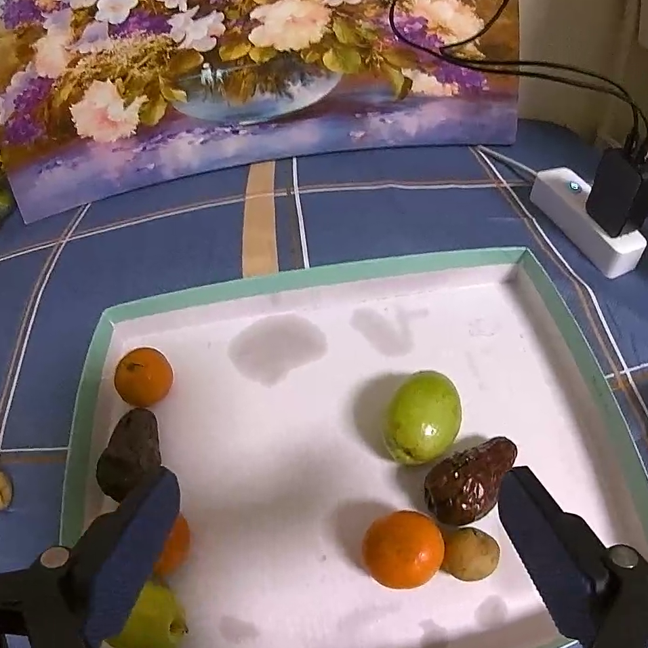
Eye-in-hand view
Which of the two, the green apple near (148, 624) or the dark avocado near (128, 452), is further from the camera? Of the green apple near (148, 624) and the dark avocado near (128, 452), the one sitting further away is the dark avocado.
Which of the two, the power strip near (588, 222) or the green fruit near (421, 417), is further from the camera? Of the power strip near (588, 222) and the green fruit near (421, 417), the one sitting further away is the power strip.
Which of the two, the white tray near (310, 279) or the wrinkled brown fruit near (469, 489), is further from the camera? Of the white tray near (310, 279) and the wrinkled brown fruit near (469, 489), the one sitting further away is the white tray.
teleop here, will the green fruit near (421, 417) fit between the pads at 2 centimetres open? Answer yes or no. no
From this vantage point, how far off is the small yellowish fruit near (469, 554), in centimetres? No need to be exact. In camera coordinates, the small yellowish fruit near (469, 554) has a depth of 16 centimetres.
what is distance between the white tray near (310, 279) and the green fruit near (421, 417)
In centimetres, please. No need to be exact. The distance separating the white tray near (310, 279) and the green fruit near (421, 417) is roughly 12 centimetres.
